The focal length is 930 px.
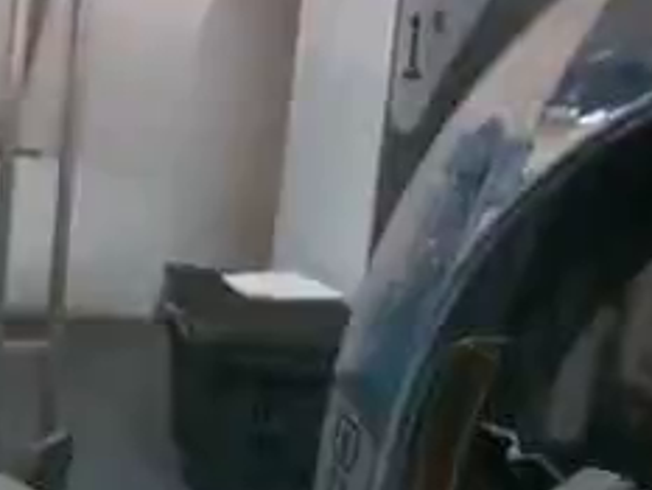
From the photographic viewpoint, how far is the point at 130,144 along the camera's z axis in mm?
1673

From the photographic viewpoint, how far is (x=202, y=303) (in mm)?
1696

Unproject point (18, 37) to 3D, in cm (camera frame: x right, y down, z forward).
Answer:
(-49.9, -33.5, 145.3)

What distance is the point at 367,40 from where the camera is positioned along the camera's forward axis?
6.419ft

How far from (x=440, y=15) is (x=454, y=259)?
14.9cm

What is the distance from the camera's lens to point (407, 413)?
39.4 centimetres

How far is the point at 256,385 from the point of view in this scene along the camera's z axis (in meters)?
1.639

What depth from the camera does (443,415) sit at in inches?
15.88

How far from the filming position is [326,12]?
6.971 ft

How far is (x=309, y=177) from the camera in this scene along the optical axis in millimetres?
2160

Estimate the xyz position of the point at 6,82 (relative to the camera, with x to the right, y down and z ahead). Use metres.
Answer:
(-0.520, -0.264, 1.463)

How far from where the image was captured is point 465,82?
436mm

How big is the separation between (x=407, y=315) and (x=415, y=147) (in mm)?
111

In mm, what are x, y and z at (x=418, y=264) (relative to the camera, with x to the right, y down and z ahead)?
(37, 8, 390)
